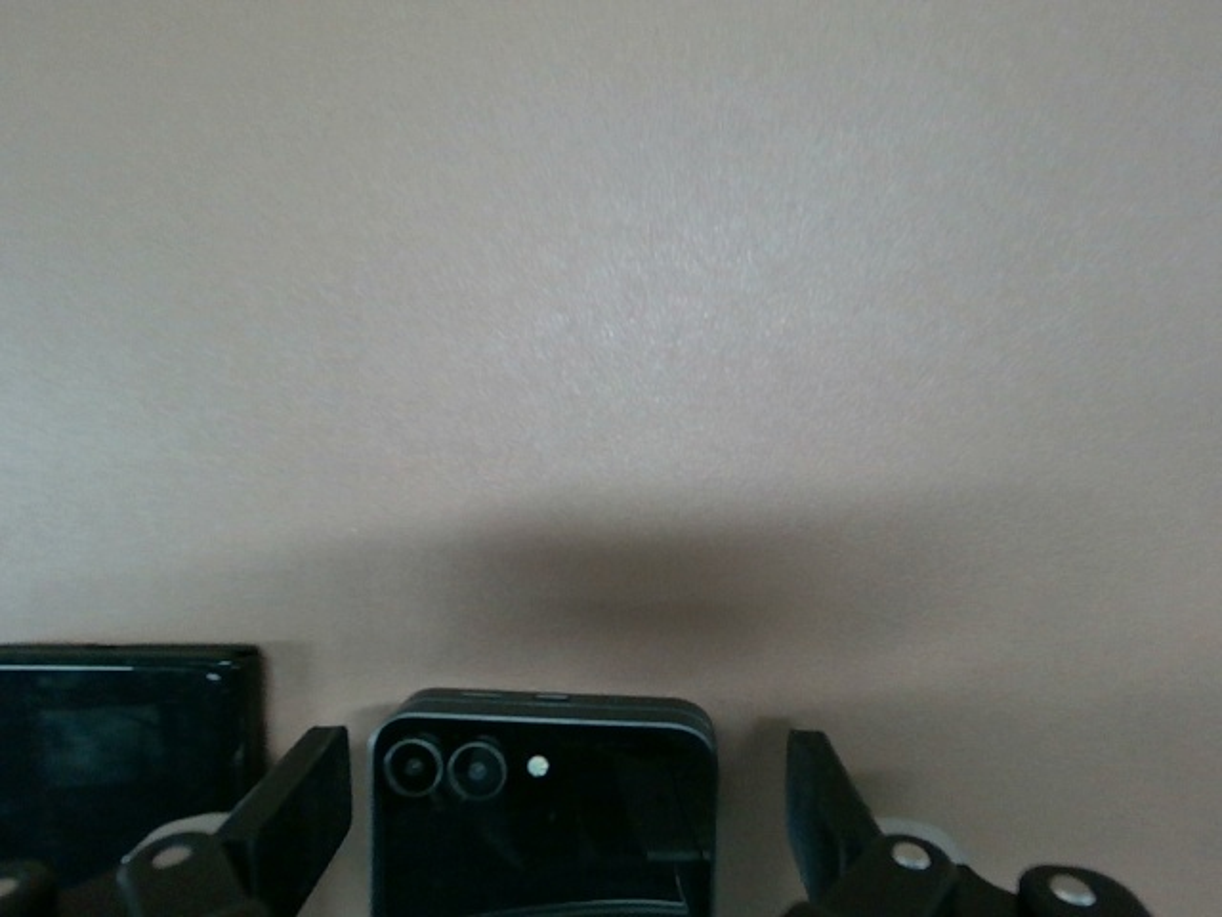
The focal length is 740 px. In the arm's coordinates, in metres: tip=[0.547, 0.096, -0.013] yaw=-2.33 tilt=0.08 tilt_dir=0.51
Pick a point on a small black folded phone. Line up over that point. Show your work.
Small black folded phone: at (545, 803)
Spot straight below the gripper: (570, 746)
Offset right in the picture ≈ -0.003 m
Offset up in the picture ≈ -0.004 m
Picture right, in the arm's axes = (cos(yaw), sin(yaw)) = (cos(-2.33), sin(-2.33)) = (-0.688, -0.725)
Picture up, in the arm's axes = (-sin(yaw), cos(yaw)) = (0.725, -0.688)
Move = offset right × picture right + offset up × picture up = -0.003 × (-0.688, -0.725) + (-0.004) × (0.725, -0.688) = (-0.001, 0.005) m
Goal = tip + move = (0.547, 0.096) + (-0.001, 0.005) = (0.546, 0.101) m
Distance to move = √((-0.001)² + 0.005²) = 0.005 m
Lined up already (within 0.02 m)? 0.005 < 0.02, so yes
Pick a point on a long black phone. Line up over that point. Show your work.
Long black phone: at (125, 753)
Spot straight below the gripper: (570, 746)
Offset right in the picture ≈ -0.095 m
Offset up in the picture ≈ 0.002 m
Picture right, in the arm's axes = (cos(yaw), sin(yaw)) = (cos(-2.33), sin(-2.33)) = (-0.688, -0.725)
Picture up, in the arm's axes = (-sin(yaw), cos(yaw)) = (0.725, -0.688)
Move = offset right × picture right + offset up × picture up = -0.095 × (-0.688, -0.725) + 0.002 × (0.725, -0.688) = (0.067, 0.067) m
Goal = tip + move = (0.547, 0.096) + (0.067, 0.067) = (0.614, 0.163) m
Distance to move = √(0.067² + 0.067²) = 0.095 m
Lined up already (within 0.02 m)? 0.095 ≥ 0.02, so no
